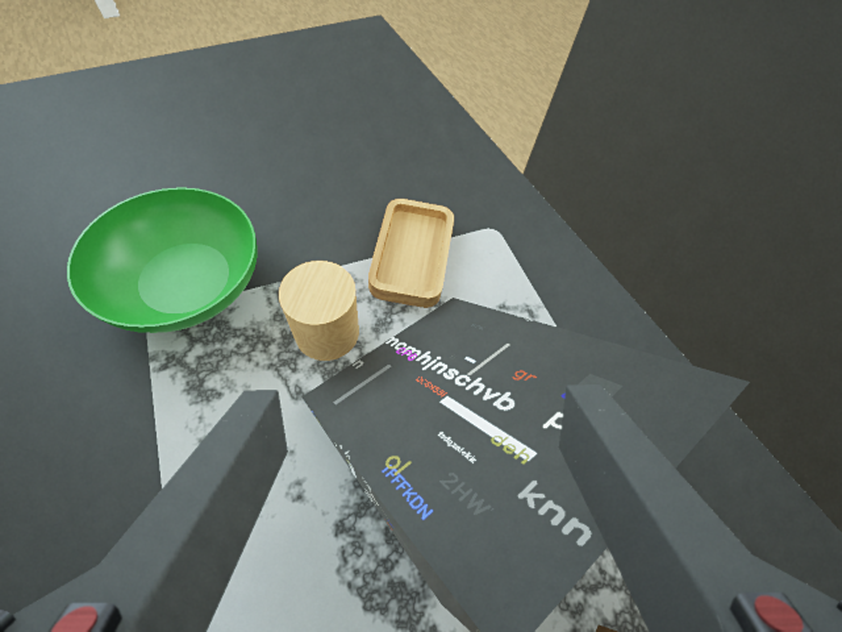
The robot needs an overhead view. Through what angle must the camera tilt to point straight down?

30 degrees.

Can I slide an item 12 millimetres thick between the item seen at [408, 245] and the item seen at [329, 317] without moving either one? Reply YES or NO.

YES.

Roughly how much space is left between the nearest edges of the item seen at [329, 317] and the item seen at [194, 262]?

30 millimetres.

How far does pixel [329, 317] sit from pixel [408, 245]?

106 millimetres.

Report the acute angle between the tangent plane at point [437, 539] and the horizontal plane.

42 degrees.

